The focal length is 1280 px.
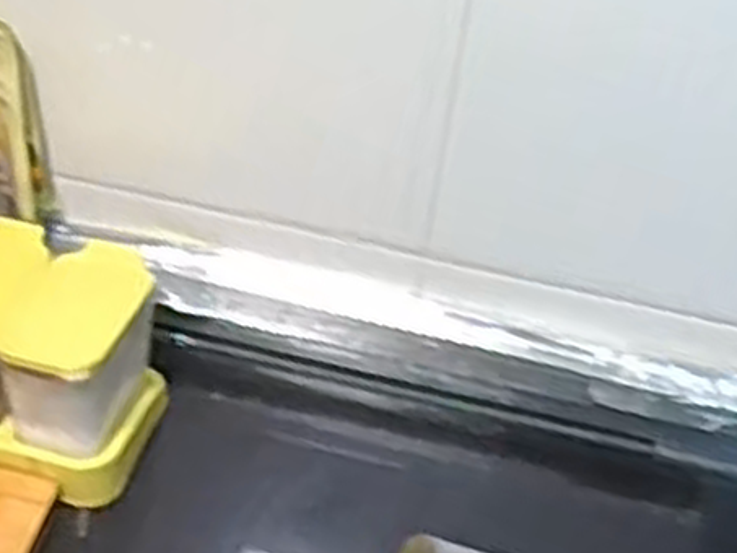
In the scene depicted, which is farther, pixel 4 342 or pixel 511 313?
pixel 511 313

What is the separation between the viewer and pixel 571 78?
765 mm

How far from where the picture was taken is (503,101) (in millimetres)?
759

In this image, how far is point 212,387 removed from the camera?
2.926ft

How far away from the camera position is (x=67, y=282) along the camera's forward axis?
763 millimetres

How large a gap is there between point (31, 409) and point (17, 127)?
0.181 meters

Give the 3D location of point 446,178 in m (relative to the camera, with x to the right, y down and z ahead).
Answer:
(0.046, -0.059, 0.780)

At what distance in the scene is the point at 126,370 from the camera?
767 mm

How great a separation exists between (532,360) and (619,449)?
0.262ft

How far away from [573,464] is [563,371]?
61 mm

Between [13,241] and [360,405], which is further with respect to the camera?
[360,405]

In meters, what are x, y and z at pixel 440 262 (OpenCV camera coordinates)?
(0.045, -0.008, 0.833)

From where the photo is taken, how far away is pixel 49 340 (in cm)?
72.1

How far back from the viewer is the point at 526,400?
32.28 inches

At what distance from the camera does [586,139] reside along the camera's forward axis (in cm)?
78.7

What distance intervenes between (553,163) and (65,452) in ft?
1.122

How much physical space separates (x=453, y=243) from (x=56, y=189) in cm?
26.4

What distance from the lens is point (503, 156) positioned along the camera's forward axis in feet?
2.556

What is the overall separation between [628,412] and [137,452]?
30.9cm

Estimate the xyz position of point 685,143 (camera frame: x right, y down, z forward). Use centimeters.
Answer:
(19.0, -7.9, 79.5)
